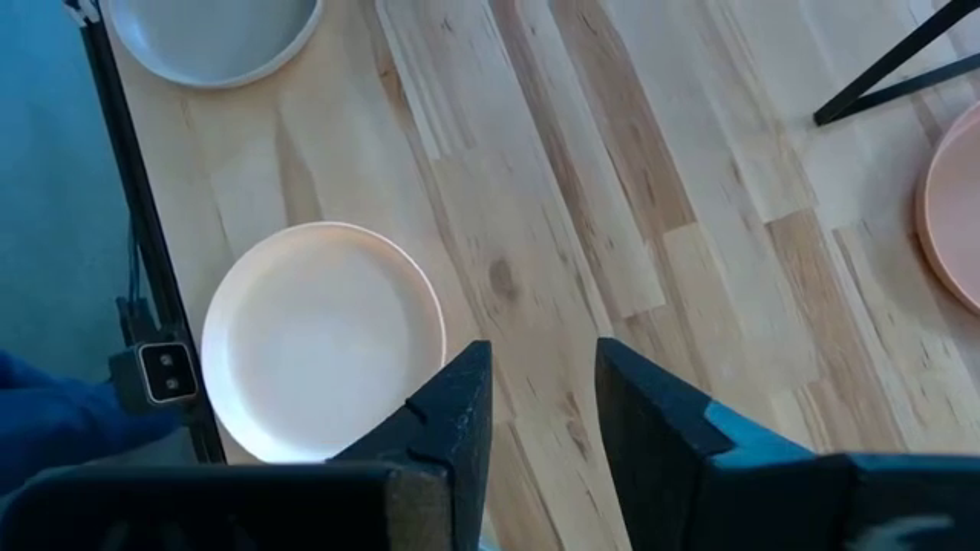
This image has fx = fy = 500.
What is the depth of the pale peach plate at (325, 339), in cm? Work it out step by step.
Real size: about 18.6 cm
Opposite edges: (218, 414), (411, 259)
Size in the image = sqrt((411 - 218)^2 + (414 - 259)^2) = 248 px
Distance from the camera = focal length * real size / size in the image = 500 * 18.6 / 248 = 37.5 cm
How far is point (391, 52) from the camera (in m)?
0.405
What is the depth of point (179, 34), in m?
0.422
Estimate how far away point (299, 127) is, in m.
0.406
